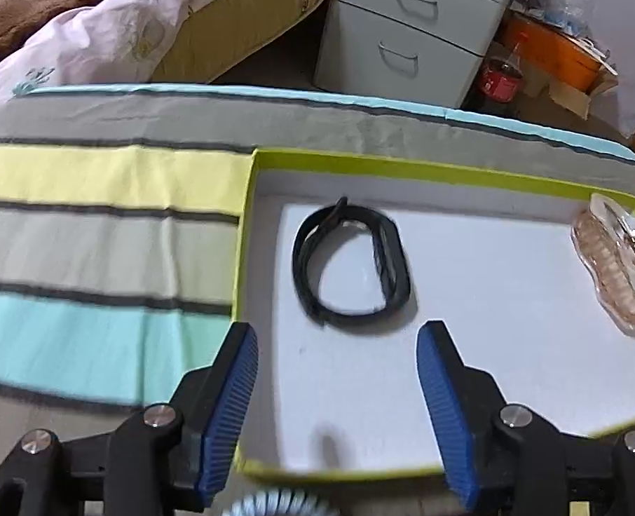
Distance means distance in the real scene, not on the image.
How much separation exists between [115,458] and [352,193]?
191 millimetres

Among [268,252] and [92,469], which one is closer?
[92,469]

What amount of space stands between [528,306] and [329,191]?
12.9cm

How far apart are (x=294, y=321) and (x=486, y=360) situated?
0.096 metres

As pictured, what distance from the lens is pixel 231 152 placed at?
0.804ft

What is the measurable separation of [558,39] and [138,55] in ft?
3.326

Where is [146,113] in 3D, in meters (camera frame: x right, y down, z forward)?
(-0.112, -0.091, 0.252)

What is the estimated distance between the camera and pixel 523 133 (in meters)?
0.311

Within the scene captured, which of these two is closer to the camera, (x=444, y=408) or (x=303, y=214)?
(x=444, y=408)

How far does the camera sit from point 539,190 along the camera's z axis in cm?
24.0

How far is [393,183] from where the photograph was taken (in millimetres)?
229

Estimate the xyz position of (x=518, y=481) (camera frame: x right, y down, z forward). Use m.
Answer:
(0.033, 0.038, 0.060)

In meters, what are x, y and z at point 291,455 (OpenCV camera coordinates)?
(-0.011, 0.081, 0.163)

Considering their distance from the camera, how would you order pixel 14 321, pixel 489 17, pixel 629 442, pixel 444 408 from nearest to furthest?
pixel 629 442 → pixel 444 408 → pixel 14 321 → pixel 489 17

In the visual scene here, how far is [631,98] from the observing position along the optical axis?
107.3 centimetres

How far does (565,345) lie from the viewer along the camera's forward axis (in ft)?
0.691

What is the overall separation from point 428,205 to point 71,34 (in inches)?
16.55

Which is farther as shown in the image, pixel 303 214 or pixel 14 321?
pixel 303 214

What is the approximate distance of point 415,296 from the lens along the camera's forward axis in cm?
21.3

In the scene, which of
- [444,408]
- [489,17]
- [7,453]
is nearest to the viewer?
[444,408]

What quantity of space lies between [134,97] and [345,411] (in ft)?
0.774

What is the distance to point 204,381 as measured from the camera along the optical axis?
9.2 cm

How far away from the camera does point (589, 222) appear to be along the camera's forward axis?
0.237 meters
